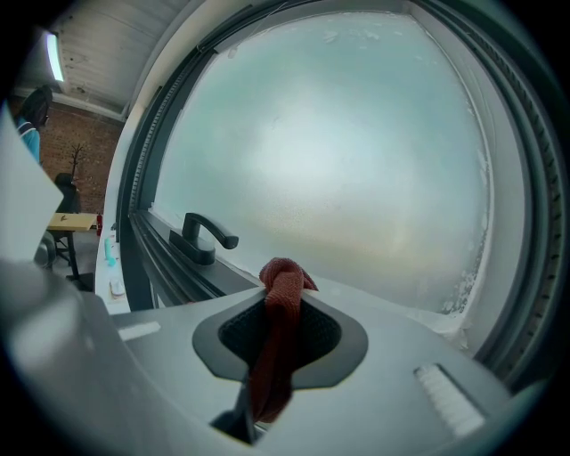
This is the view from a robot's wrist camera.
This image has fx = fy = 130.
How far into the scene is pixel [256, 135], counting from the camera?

Approximately 0.174 m.

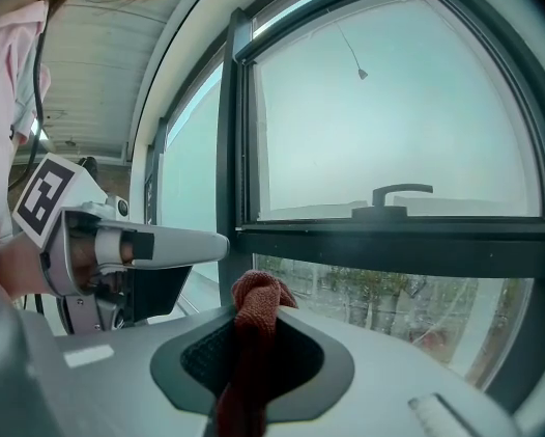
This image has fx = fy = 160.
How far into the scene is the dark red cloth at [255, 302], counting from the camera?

Approximately 0.062 m.

